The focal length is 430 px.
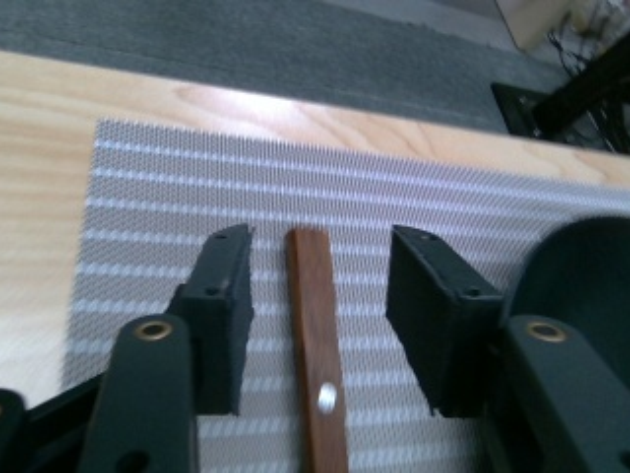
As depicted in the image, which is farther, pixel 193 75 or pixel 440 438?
pixel 193 75

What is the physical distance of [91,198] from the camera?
0.486 ft

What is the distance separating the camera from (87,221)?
14.4 centimetres

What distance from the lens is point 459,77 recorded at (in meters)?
1.501

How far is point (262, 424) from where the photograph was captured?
13.7 cm

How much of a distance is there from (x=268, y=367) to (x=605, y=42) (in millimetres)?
2312

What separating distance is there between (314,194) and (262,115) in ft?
0.149

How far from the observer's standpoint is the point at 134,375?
0.188ft

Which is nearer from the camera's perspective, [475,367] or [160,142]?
[475,367]

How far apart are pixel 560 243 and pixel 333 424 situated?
123mm

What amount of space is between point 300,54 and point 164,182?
4.008 ft

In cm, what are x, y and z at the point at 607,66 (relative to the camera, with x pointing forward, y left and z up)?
(126.9, -82.6, 48.4)

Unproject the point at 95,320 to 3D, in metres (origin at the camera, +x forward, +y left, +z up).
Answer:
(0.131, 0.070, -0.027)

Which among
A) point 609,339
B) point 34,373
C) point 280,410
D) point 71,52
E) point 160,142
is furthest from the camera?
point 71,52

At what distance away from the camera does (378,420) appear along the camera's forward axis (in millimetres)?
151

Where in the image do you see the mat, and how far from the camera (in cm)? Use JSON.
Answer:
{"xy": [162, 198], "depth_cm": 15.8}

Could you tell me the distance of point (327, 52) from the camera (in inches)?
51.73

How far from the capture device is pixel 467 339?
7.7cm
